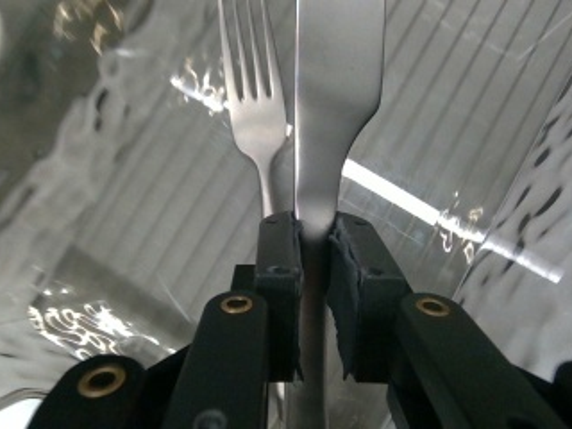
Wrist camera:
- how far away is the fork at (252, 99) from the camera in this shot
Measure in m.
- Roughly 0.164 meters from the viewpoint.
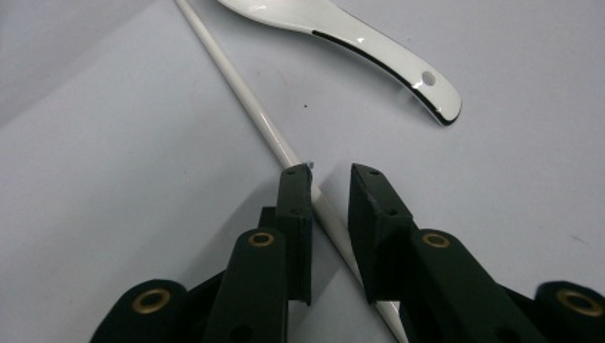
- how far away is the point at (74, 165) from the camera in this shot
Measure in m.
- Roughly 0.111 meters from the viewpoint.
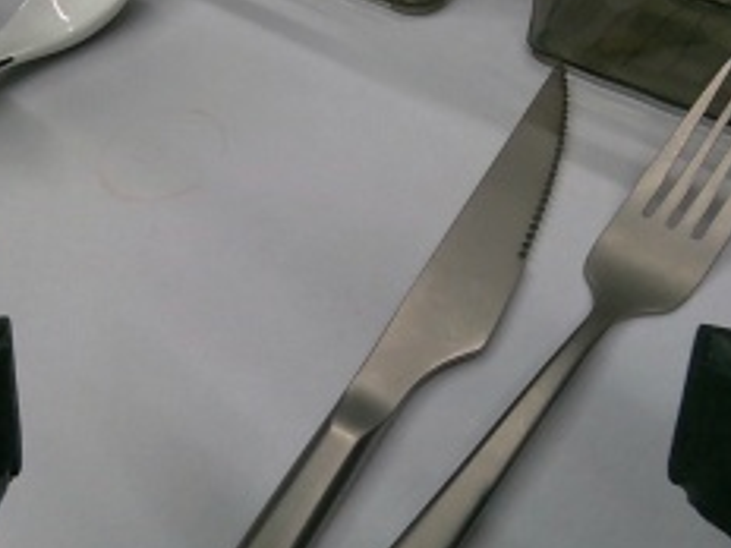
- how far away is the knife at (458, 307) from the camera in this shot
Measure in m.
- Roughly 0.159 meters from the viewpoint.
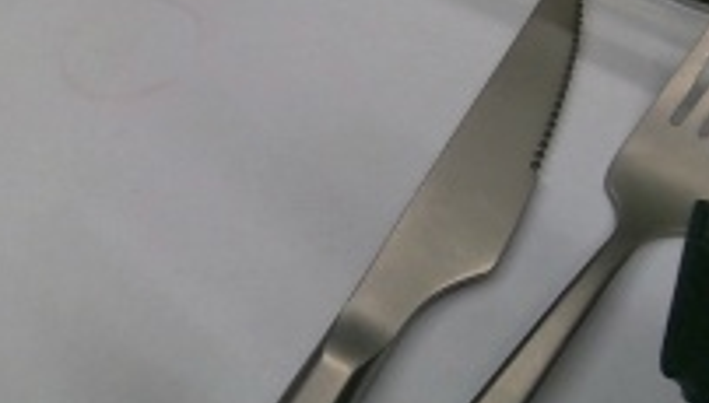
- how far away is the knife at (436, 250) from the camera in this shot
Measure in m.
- Roughly 0.157 meters from the viewpoint.
